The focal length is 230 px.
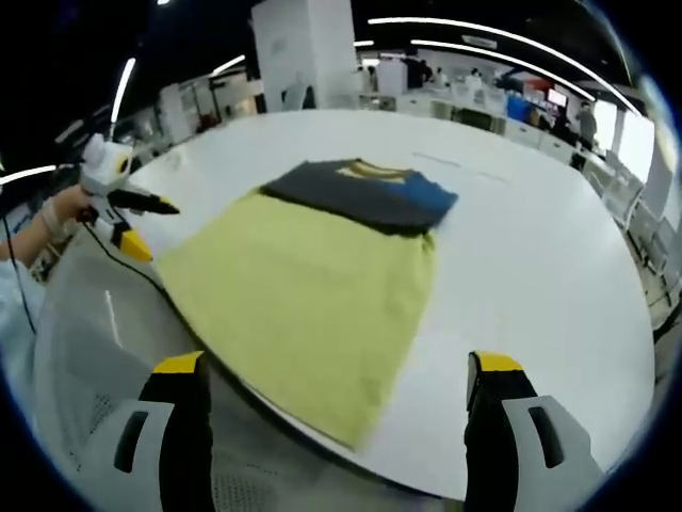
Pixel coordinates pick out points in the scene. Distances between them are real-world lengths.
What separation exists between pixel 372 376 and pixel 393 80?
2659 mm

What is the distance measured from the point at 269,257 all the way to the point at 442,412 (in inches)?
10.04

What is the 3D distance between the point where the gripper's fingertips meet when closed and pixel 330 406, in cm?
6.8

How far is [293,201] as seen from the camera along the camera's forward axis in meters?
0.371

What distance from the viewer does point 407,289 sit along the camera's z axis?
0.222 metres

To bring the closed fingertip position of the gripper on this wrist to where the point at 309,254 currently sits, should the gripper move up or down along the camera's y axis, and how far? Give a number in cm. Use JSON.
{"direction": "up", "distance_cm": 5.8}

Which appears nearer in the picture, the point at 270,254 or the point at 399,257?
the point at 399,257

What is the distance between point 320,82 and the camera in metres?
2.188

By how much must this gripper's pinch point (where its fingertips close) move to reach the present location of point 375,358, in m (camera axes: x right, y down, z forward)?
(0.022, 0.031, 0.048)

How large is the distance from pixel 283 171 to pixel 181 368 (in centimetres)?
47.5

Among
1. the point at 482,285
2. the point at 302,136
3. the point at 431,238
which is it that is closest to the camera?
the point at 482,285

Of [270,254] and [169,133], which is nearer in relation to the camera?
[270,254]

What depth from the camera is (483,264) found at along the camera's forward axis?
0.239m

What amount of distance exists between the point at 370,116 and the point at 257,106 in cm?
315.2

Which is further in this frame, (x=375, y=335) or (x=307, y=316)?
(x=307, y=316)

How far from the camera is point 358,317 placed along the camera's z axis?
208 mm

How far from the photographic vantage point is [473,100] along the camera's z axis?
5.079 feet

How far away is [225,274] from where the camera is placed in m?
0.263

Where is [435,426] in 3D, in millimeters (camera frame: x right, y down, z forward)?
(77, 132, 127)

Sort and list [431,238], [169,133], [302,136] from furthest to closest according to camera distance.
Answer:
1. [169,133]
2. [302,136]
3. [431,238]

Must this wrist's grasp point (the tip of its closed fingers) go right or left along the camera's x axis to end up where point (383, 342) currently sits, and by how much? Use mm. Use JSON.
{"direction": "right", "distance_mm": 29}

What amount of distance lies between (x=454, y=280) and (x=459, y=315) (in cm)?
4.6

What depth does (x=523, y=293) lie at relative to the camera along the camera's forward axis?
198mm

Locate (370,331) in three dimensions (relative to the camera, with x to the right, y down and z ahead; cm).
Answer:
(3.0, 6.8, 19.6)

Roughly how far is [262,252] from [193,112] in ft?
21.501

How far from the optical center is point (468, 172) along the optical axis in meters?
0.424

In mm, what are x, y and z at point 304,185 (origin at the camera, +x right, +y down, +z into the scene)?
(-60, -132, 401)
